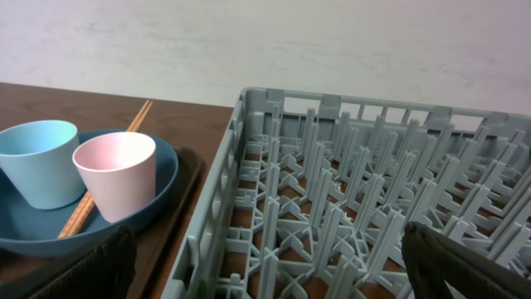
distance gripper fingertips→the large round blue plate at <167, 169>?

282 mm

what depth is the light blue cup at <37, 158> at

257 mm

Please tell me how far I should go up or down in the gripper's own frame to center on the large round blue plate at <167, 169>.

99 mm down

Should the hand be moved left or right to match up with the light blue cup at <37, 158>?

left

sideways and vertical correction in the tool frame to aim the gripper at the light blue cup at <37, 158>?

219 mm left, 44 mm down

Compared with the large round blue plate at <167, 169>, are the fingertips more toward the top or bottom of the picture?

bottom

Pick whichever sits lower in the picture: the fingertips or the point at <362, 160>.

the fingertips

